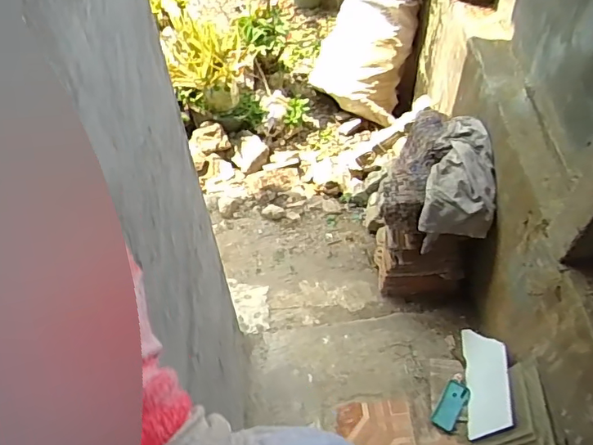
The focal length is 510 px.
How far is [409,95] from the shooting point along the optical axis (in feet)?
8.893

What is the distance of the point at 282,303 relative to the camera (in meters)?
1.983

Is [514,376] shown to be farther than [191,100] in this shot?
No

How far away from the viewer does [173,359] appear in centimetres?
80.2

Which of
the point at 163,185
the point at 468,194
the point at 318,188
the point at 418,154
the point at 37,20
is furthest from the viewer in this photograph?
the point at 318,188

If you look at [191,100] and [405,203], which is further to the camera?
[191,100]

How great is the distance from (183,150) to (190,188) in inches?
3.97

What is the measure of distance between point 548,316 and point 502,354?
214 millimetres

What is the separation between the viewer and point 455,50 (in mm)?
2022

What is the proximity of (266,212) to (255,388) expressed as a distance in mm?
810

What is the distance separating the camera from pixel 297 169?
8.225ft

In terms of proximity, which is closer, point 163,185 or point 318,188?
point 163,185

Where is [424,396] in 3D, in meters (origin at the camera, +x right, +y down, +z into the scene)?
(0.445, 0.603, 1.779)

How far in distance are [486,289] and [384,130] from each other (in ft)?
3.632

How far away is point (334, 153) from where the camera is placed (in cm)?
262.3

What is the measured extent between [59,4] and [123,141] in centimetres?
19.0

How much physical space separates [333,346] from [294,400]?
0.803 ft

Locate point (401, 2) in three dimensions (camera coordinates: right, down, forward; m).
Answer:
(0.478, -1.002, 2.341)

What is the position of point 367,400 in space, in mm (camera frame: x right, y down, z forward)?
(245, 613, 1768)

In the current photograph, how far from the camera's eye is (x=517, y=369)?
162.5cm

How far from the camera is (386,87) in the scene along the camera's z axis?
2.684 m

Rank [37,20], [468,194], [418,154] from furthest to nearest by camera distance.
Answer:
[418,154] → [468,194] → [37,20]

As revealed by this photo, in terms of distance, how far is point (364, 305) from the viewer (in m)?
2.015
